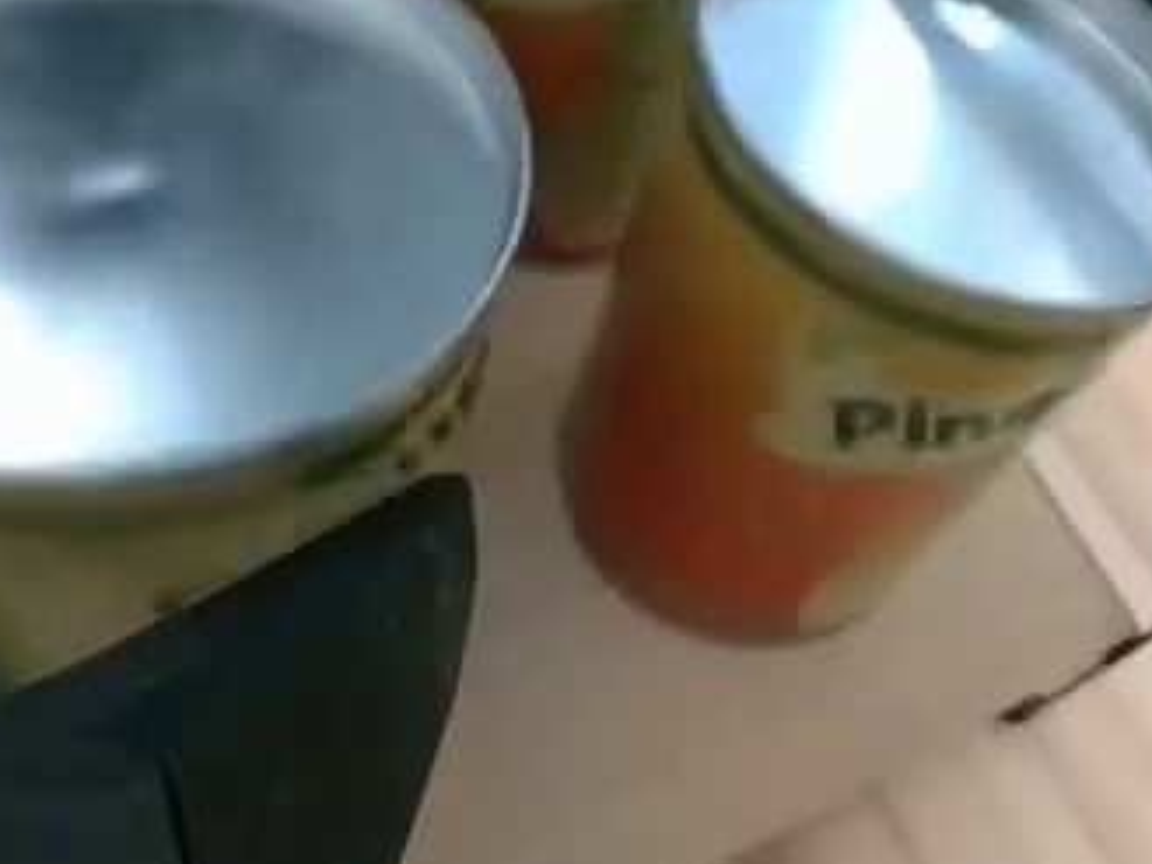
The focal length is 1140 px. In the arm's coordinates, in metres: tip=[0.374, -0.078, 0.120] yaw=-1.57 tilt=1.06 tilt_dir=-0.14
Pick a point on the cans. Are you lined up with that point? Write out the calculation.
Cans: at (943, 99)
Spot straight below the gripper: (663, 785)
Error right in the picture ≈ 0.010 m
Error up in the picture ≈ 0.049 m
Picture right, in the arm's axes = (cos(yaw), sin(yaw)) = (cos(-1.57), sin(-1.57)) = (0.001, -1.000)
Picture up, in the arm's axes = (-sin(yaw), cos(yaw)) = (1.000, 0.001)
Move = error right × picture right + error up × picture up = 0.010 × (0.001, -1.000) + 0.049 × (1.000, 0.001) = (0.049, -0.010) m
Goal = tip + move = (0.374, -0.078) + (0.049, -0.010) = (0.423, -0.088) m
Length of the move = √(0.049² + (-0.010)²) = 0.050 m
Lined up (within 0.02 m)? 0.050 ≥ 0.02, so no
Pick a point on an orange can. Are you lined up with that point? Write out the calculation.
Orange can: at (901, 285)
Spot straight below the gripper: (663, 785)
Error right in the picture ≈ 0.003 m
Error up in the picture ≈ 0.020 m
Picture right, in the arm's axes = (cos(yaw), sin(yaw)) = (cos(-1.57), sin(-1.57)) = (0.001, -1.000)
Picture up, in the arm's axes = (-sin(yaw), cos(yaw)) = (1.000, 0.001)
Move = error right × picture right + error up × picture up = 0.003 × (0.001, -1.000) + 0.020 × (1.000, 0.001) = (0.020, -0.003) m
Goal = tip + move = (0.374, -0.078) + (0.020, -0.003) = (0.394, -0.081) m
Length of the move = √(0.020² + (-0.003)²) = 0.02022 m
Lined up (within 0.02 m)? 0.02022 ≥ 0.02, so no
